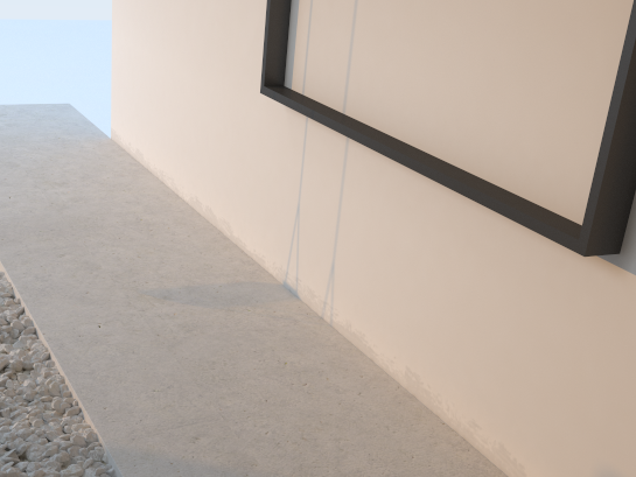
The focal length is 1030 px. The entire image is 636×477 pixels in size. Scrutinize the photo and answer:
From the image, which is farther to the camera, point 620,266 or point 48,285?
point 48,285

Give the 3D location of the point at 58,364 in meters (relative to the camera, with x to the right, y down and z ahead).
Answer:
(-0.88, 0.42, 3.42)

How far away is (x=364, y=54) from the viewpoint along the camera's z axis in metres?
3.62

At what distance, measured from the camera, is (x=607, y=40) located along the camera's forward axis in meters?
2.60

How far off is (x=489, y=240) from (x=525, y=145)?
0.32 meters

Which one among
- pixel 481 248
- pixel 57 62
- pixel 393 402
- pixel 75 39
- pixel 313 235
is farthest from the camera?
pixel 75 39

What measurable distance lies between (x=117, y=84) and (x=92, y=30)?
9.91 metres

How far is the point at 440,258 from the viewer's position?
329 cm

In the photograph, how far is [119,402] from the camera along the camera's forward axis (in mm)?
3196

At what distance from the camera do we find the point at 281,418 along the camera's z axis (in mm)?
3210

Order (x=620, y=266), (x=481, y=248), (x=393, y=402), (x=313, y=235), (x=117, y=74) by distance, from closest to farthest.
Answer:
1. (x=620, y=266)
2. (x=481, y=248)
3. (x=393, y=402)
4. (x=313, y=235)
5. (x=117, y=74)

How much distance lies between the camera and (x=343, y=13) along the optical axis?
12.3ft

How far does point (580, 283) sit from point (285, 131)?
1806 millimetres

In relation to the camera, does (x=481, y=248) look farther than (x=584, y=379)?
Yes

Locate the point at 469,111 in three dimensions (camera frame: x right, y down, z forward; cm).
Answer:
(43, -35, 310)

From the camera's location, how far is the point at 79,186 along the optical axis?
5.48 m

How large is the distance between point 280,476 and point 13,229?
93.2 inches

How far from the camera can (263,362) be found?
359 cm

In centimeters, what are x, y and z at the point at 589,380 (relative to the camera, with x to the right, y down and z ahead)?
(70, 37, 269)

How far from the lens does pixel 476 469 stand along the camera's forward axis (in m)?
3.03

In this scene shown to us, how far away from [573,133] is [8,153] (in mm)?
4078

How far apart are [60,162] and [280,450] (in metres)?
3.35

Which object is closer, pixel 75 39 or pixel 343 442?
pixel 343 442
